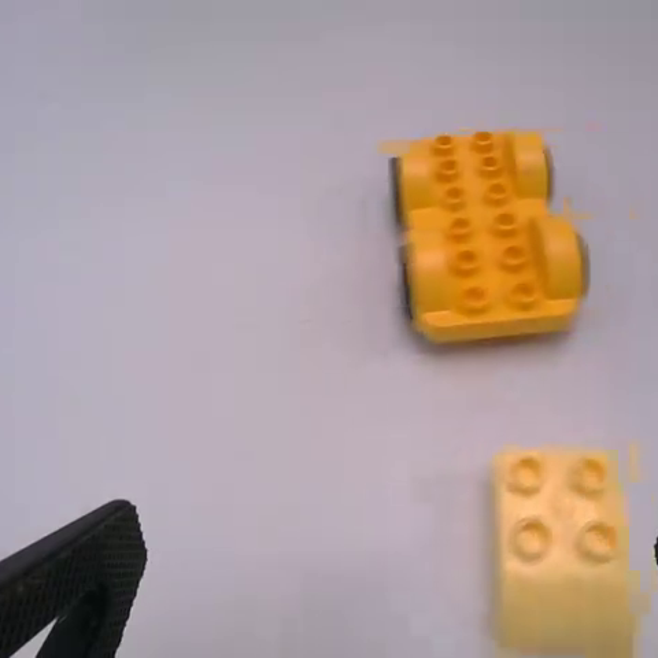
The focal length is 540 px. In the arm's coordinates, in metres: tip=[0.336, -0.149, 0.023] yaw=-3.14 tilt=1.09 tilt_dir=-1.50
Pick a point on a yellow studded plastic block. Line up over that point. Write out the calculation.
Yellow studded plastic block: pixel (566, 583)
Going straight down, the gripper lands at: (431, 594)
Error right in the picture ≈ 0.034 m
Error up in the picture ≈ -0.001 m
Picture right, in the arm's axes = (cos(yaw), sin(yaw)) = (cos(-3.14), sin(-3.14)) = (-1.000, -0.002)
Picture up, in the arm's axes = (-sin(yaw), cos(yaw)) = (0.002, -1.000)
Move = error right × picture right + error up × picture up = 0.034 × (-1.000, -0.002) + (-0.001) × (0.002, -1.000) = (-0.034, 0.001) m
New position = tip + move = (0.336, -0.149) + (-0.034, 0.001) = (0.302, -0.148) m
Distance to move = √((-0.034)² + 0.001²) = 0.034 m
Lined up before moving (within 0.02 m)? 0.034 ≥ 0.02, so no
